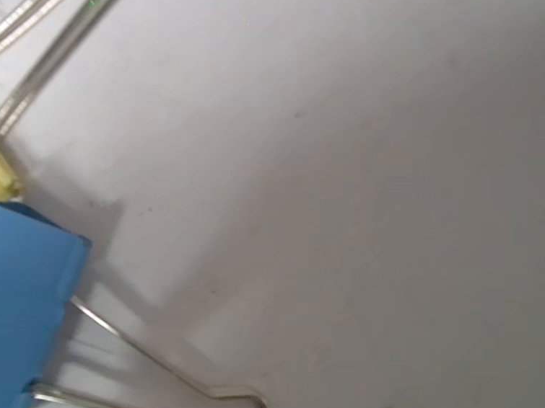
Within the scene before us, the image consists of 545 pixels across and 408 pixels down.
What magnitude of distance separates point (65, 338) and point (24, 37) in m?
0.07

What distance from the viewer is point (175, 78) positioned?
0.390ft

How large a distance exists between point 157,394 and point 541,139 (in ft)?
0.33

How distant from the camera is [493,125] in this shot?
0.394ft

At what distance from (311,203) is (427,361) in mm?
41

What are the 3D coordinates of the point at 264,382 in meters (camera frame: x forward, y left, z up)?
(0.116, 0.003, -0.040)

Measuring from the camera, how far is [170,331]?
11.6 cm

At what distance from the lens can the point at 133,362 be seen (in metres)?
0.12

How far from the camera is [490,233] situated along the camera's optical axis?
0.389ft

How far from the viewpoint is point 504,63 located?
121 mm

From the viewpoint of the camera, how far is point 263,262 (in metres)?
0.12

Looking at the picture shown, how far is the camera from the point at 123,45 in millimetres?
119

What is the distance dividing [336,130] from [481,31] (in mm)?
35

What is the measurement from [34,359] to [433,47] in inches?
4.44

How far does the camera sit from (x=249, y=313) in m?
0.12

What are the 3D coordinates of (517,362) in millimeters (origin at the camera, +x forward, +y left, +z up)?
(117, -50, -32)

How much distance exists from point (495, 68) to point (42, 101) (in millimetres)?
106

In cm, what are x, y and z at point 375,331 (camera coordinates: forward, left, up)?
(11.7, -2.2, -2.7)
